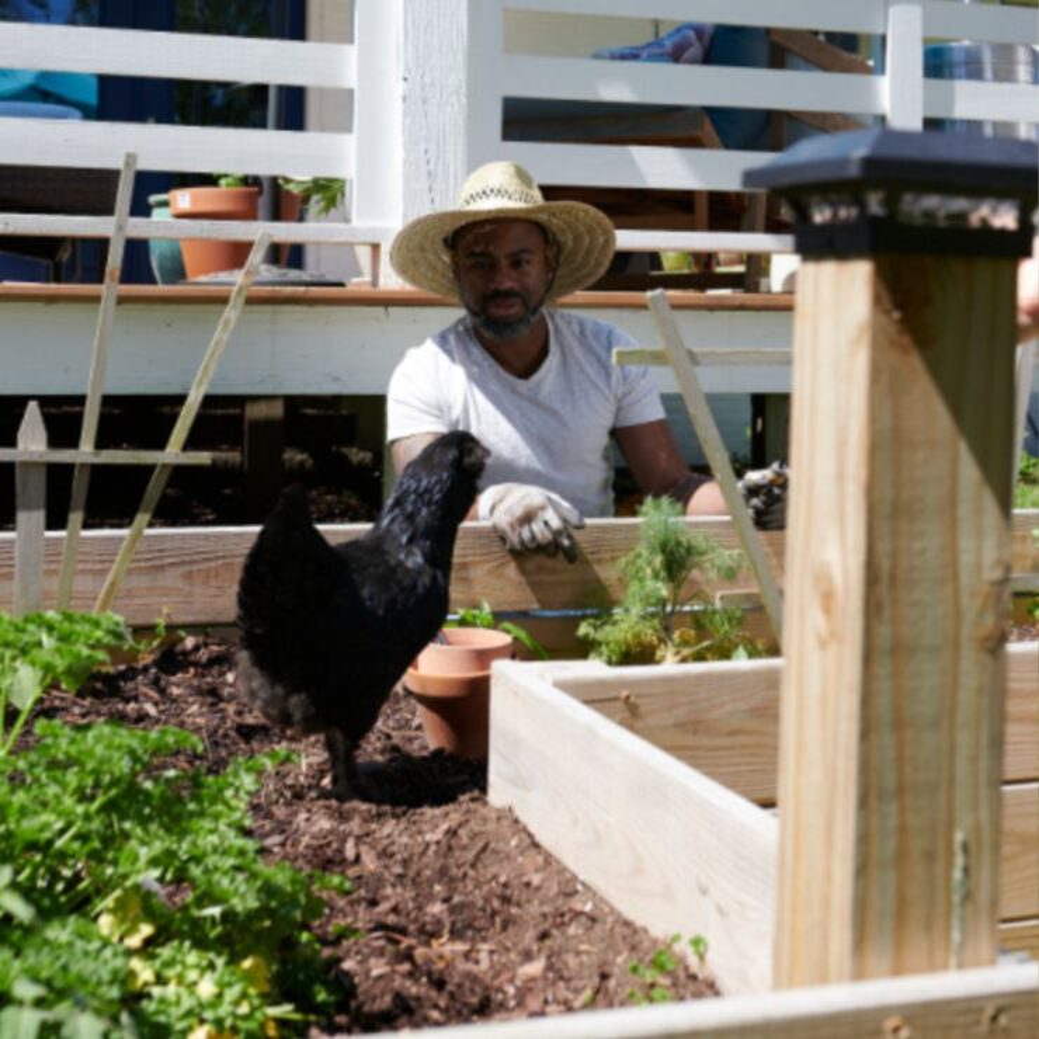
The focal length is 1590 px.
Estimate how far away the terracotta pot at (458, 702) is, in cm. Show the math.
Opposite edges: (478, 627), (447, 752)
True size ≈ 27.7 cm
Apparent size = sqrt((478 - 447)^2 + (752 - 627)^2) = 129 px
Distance = focal length * true size / apparent size = 1590 * 27.7 / 129 = 341.4 cm
